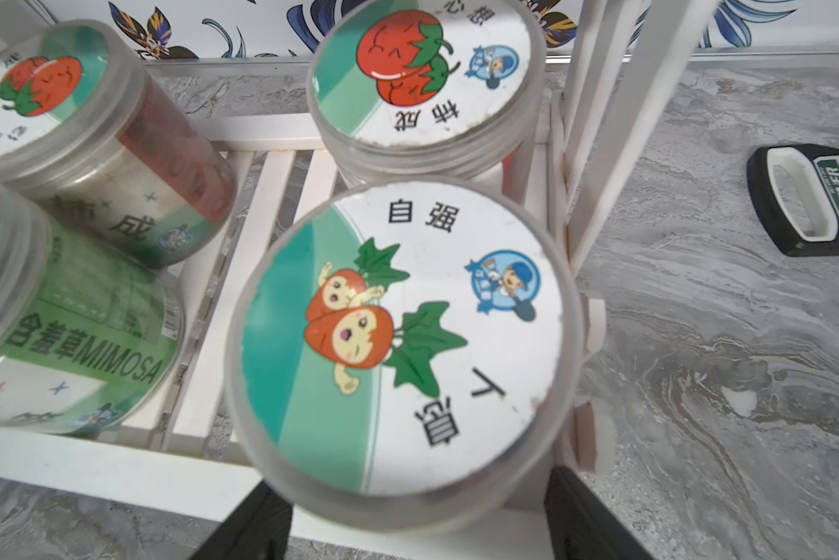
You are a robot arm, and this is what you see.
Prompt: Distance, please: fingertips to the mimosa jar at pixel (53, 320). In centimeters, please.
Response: 15 cm

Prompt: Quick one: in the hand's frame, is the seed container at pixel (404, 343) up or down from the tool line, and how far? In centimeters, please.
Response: up 4 cm

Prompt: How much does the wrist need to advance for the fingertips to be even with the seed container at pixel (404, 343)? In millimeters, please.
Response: 8 mm

